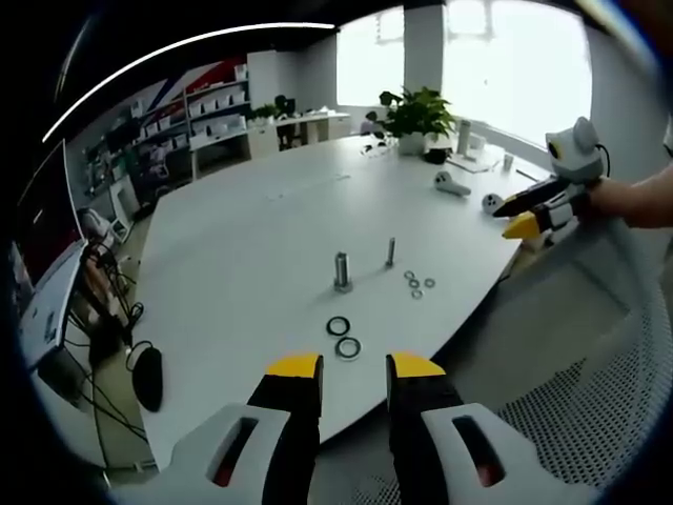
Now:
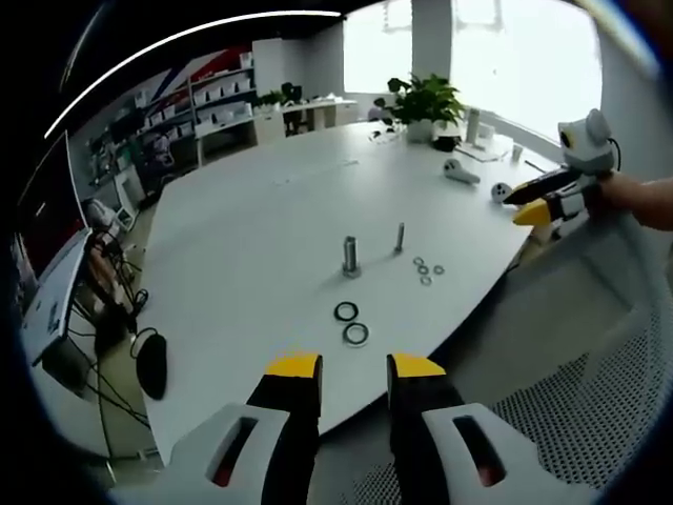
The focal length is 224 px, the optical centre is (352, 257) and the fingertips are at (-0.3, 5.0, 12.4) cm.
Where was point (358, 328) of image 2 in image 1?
[350, 342]
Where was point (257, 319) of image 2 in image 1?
[250, 332]
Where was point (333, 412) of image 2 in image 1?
[331, 421]
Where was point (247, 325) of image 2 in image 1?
[241, 338]
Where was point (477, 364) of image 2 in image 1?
[471, 374]
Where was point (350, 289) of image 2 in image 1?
[342, 304]
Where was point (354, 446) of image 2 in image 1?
[352, 456]
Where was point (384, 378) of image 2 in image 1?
[383, 379]
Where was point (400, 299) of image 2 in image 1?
[391, 312]
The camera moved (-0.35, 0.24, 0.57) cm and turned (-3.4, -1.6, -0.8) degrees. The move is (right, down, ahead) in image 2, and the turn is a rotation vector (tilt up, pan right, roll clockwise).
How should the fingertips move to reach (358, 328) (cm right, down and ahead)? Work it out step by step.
Match in image 1: (350, 342)
Lens distortion: small
Without the rotation = (350, 342) rotated by (3.4, 1.6, 0.8) degrees = (355, 327)
Shift in x = 355 - 358 = -3 px, too small to triangulate
Estimated depth ~ 29.3 cm
Right of the camera ~ 0.9 cm
Down from the camera ~ 9.7 cm
From the fingertips = (right, down, depth) - fingertips = (0.9, 9.7, 29.3) - (-0.3, 5.0, 12.4) = (1.2, 4.7, 16.9) cm
Between the fingers? no
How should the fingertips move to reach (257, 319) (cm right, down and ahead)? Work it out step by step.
Match in image 1: (250, 332)
Lens distortion: too large to triangulate
Estimated depth ~ 30.3 cm
Right of the camera ~ -14.2 cm
Down from the camera ~ 9.3 cm
From the fingertips = (right, down, depth) - fingertips = (-14.2, 9.3, 30.3) - (-0.3, 5.0, 12.4) = (-13.9, 4.3, 17.9) cm
Between the fingers? no
